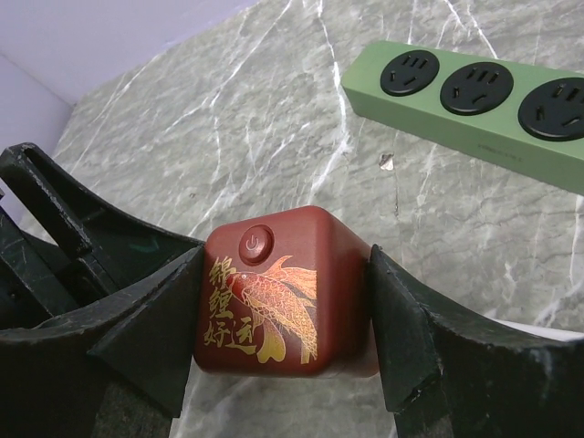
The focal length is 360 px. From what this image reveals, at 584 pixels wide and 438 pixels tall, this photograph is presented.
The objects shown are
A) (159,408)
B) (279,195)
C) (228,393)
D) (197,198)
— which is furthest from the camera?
(197,198)

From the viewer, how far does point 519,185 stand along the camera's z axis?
220 mm

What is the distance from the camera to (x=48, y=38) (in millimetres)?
561

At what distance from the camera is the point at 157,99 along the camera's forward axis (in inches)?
21.39

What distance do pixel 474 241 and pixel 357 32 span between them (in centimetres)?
27.5

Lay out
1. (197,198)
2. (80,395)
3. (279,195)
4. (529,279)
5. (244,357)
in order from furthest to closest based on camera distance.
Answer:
(197,198) > (279,195) > (529,279) > (244,357) > (80,395)

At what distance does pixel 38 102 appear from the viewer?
61.7cm

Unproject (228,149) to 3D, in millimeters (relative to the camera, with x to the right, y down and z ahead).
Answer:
(-77, -74, 393)

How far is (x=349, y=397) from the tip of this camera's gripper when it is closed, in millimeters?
115

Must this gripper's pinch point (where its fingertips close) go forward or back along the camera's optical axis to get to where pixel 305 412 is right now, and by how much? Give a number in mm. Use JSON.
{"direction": "forward", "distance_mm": 72}

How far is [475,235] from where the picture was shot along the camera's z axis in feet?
0.722

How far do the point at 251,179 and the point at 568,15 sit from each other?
0.287 meters

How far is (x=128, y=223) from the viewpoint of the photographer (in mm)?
182

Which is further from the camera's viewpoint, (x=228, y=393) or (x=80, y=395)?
(x=228, y=393)

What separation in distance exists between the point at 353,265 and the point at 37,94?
2.350 feet

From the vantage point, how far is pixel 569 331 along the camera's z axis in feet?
0.577

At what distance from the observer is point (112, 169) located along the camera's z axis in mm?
509

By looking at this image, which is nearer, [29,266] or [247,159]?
[29,266]

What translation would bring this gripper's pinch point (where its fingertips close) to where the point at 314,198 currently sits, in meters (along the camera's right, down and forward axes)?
(0.018, -0.034, 0.150)

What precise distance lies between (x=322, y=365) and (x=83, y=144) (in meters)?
0.635

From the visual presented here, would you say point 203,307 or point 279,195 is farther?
point 279,195

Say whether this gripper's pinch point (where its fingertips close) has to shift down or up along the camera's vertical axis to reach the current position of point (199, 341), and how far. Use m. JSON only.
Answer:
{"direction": "down", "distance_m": 0.027}

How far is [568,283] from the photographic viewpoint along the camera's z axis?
18.5 centimetres

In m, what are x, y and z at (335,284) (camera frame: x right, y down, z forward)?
(0.012, 0.022, 0.120)

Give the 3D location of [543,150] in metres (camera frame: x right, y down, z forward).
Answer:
(0.131, -0.036, 0.191)
